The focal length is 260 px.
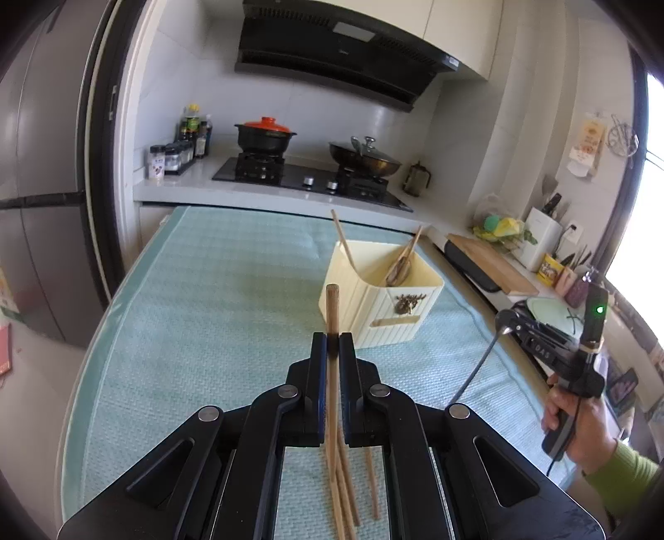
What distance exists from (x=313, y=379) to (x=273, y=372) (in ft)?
0.865

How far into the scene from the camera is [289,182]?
0.863m

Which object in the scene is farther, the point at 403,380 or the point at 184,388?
the point at 403,380

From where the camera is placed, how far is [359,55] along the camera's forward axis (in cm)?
80.1

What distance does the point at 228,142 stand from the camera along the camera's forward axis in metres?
1.062

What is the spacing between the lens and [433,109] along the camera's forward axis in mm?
1152

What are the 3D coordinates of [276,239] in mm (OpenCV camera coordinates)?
(-132, -88, 622)

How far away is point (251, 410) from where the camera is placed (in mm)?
66

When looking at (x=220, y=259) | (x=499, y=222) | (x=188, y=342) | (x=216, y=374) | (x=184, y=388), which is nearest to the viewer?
(x=184, y=388)

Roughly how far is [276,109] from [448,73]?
0.900m

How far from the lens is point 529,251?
84.0cm

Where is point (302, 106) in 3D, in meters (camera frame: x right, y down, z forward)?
(-0.133, -0.818, 1.044)

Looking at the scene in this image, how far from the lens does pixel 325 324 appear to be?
0.426 metres

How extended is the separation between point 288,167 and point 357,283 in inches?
36.18

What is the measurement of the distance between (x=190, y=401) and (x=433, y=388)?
35.1 cm

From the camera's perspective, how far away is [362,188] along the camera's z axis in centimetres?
99.9

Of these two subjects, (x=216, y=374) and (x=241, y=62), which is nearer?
(x=216, y=374)

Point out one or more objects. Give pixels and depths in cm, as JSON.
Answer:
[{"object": "cream utensil holder", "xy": [382, 291], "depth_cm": 32.7}, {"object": "wooden chopstick", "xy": [332, 308], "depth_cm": 14.6}]
